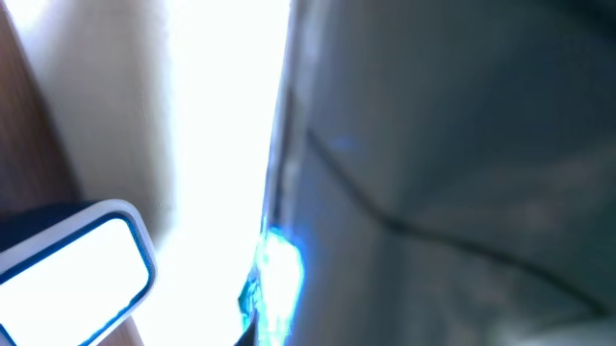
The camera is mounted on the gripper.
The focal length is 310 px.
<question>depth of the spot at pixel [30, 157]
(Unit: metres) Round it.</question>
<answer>About 0.24 m</answer>
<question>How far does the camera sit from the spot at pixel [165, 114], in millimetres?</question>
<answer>About 239 mm</answer>
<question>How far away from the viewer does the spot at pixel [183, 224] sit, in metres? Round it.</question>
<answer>About 0.27 m</answer>
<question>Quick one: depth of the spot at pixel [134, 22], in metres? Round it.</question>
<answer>About 0.22 m</answer>
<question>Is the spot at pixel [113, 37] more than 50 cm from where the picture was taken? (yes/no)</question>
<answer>No</answer>
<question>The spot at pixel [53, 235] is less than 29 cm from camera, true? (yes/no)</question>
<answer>Yes</answer>
